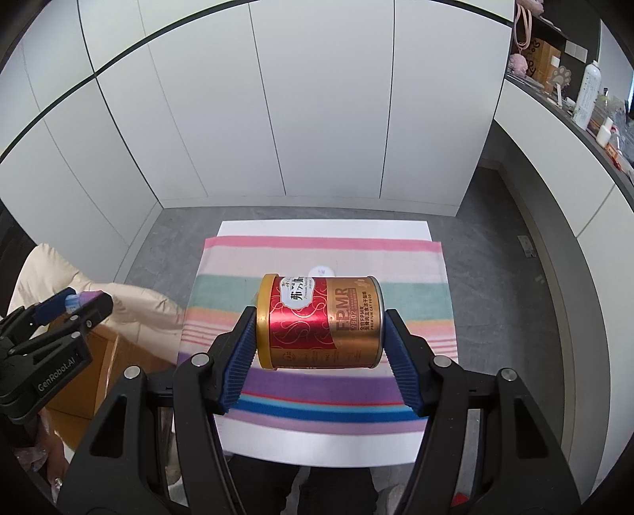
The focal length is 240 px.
**Depth order question: does the spot at 169,187 come after the spot at 346,440 going away from the camera?**
yes

**What's the depth of the spot at 403,212 in this frame? Answer in a sentence.**
I'd say 1203 mm.

**Compute the depth of the spot at 493,292 in camera coordinates. Tell me briefly.**
901 mm.

**What is the true 3D distance from the spot at 346,440 to the spot at 169,187? Answer in a sentence.**
My estimate is 1487 mm.

**Give me the depth of the spot at 263,417. Answer in a sentence.**
That's 354 mm.

**The spot at 273,310 is how far from the camera? Tell me briefly.**
Depth: 107 mm.

**Tell me the distance from the viewpoint to the spot at 329,164. Answer in a sentence.**
I'd say 1031 mm.

**Distance from the spot at 329,164 to the spot at 273,310? Tell me briefly.**
Around 1012 mm.

